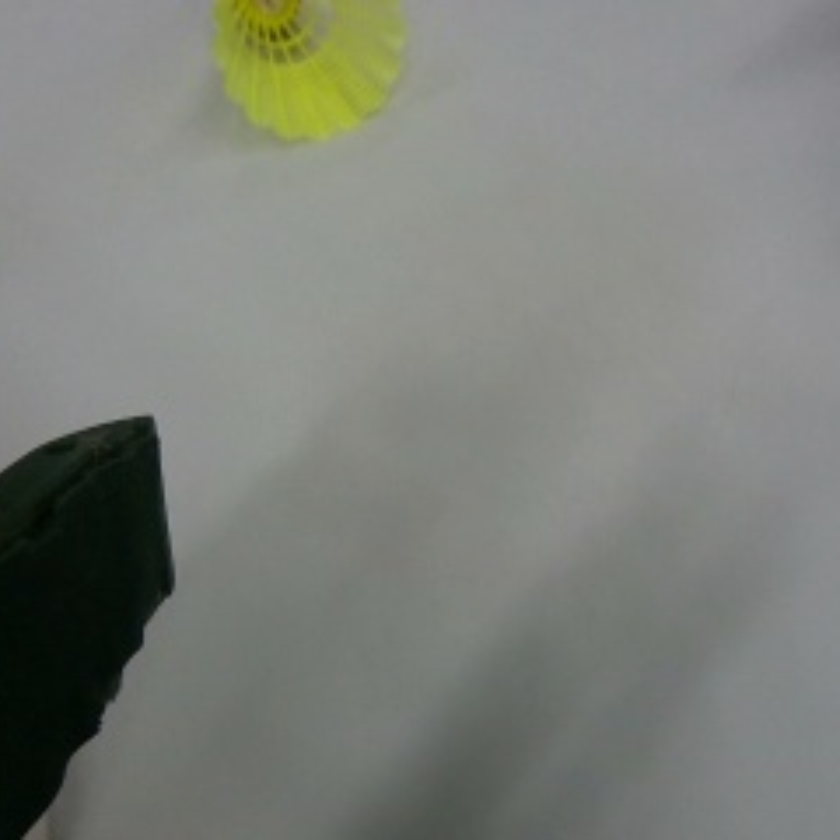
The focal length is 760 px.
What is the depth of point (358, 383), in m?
0.229
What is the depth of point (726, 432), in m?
0.221
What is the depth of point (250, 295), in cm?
24.3
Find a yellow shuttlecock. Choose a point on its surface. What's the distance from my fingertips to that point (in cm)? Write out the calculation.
Where the fingertips would meet: at (534, 471), depth ≈ 11.4 cm
Yellow shuttlecock: at (306, 50), depth ≈ 27.5 cm
Forward = object depth - fingertip depth = 27.5 - 11.4 = 16.1 cm
Right of the fingertips ≈ -6.9 cm
Down from the fingertips ≈ -14.2 cm
Straight-line distance = √(forward² + right² + down²) = √(16.1² + (-6.9)² + (-14.2)²) = 22.5 cm
